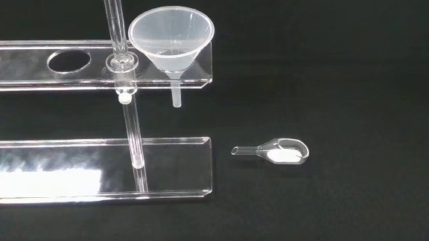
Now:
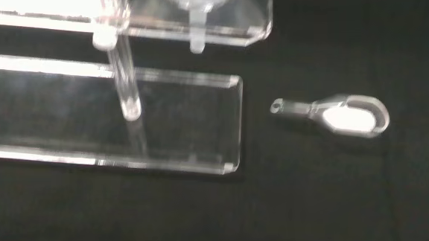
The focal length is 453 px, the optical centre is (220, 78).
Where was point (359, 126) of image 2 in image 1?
[291, 159]
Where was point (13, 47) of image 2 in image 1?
[54, 133]
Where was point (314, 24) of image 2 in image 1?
[258, 102]
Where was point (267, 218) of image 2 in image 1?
[233, 220]
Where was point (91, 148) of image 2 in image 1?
[112, 190]
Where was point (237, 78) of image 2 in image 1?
[207, 138]
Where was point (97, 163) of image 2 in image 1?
[116, 197]
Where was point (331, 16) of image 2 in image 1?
[269, 96]
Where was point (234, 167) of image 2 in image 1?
[209, 191]
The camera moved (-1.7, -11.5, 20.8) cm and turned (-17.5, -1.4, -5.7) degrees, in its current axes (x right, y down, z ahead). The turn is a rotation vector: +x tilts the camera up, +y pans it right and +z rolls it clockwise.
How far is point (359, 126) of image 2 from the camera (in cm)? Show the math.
In image 1: (291, 159)
Lens distortion: small
Corrected for the turn = (291, 159) rotated by (17.5, 1.4, 5.7) degrees = (300, 27)
Disparity in y = 27 - 126 = -99 px
Pixels from centre = 27 - 78 = -51 px
Depth = (focal length * move down - pixels from centre * move ahead) / disparity = (453 * (-11.5) - (-51) * 20.8) / (-99) = (-5209.5 - (-1060.8)) / (-99) = -4148.7 / (-99) = 41.9 cm
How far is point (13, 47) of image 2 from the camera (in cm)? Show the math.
In image 1: (54, 133)
Lens distortion: small
Corrected for the turn = (54, 133) rotated by (17.5, 1.4, 5.7) degrees = (66, -23)
Disparity in y = -23 - 47 = -70 px
Pixels from centre = -23 - 78 = -101 px
Depth = (focal length * move down - pixels from centre * move ahead) / disparity = (453 * (-11.5) - (-101) * 20.8) / (-70) = (-5209.5 - (-2100.8)) / (-70) = -3108.7 / (-70) = 44.4 cm
